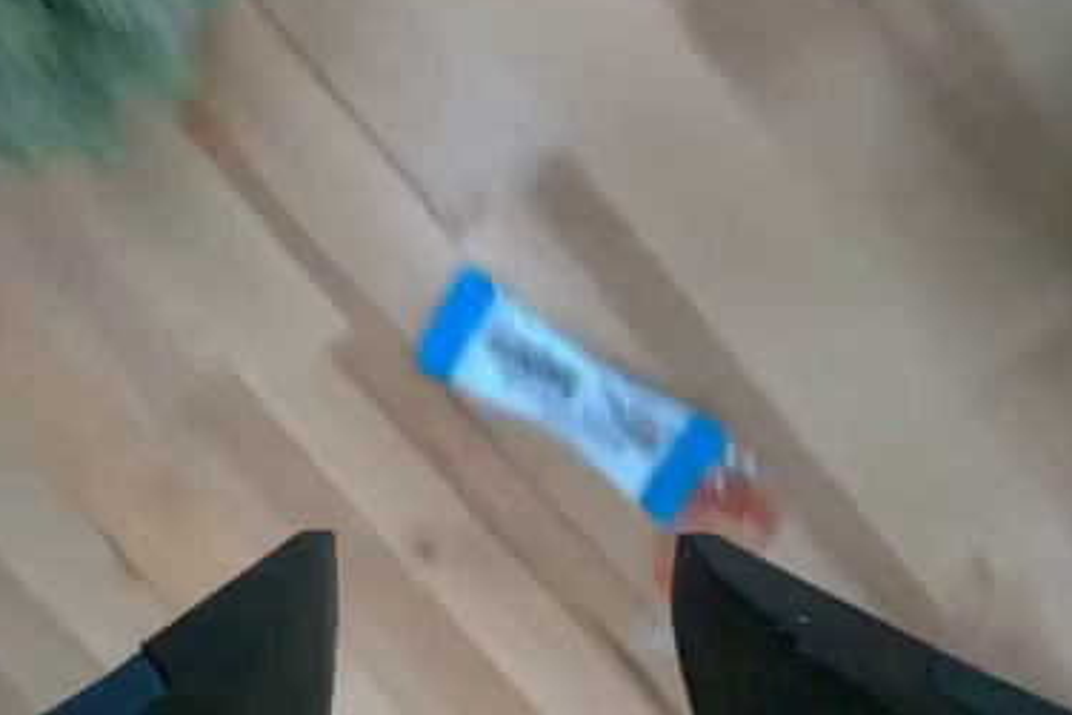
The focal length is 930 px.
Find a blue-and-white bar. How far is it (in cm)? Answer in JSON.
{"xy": [567, 404], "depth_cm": 27.9}
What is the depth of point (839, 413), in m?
0.28
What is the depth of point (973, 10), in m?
0.24
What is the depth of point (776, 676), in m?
0.08
